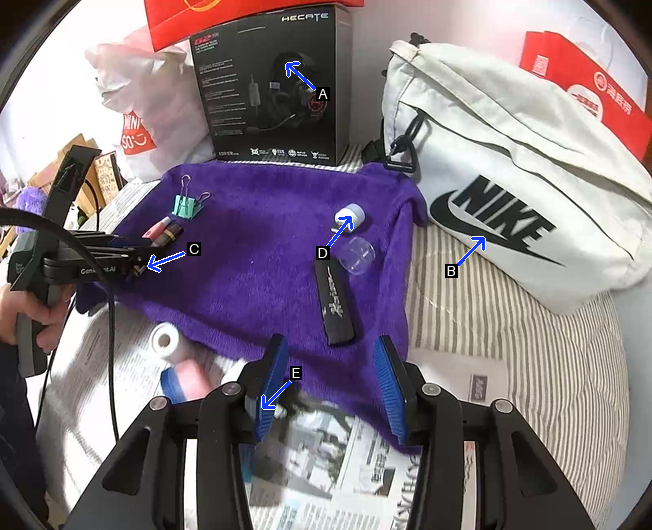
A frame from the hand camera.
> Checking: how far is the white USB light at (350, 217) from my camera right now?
Roughly 23.1 cm.
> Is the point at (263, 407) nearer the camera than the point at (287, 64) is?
Yep.
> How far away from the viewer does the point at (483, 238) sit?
Roughly 20.5 cm.
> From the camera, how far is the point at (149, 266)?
Roughly 22.7 cm.
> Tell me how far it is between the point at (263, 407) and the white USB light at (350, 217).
Roughly 19.1 cm.
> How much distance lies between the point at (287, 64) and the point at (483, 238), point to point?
Roughly 29.6 cm.
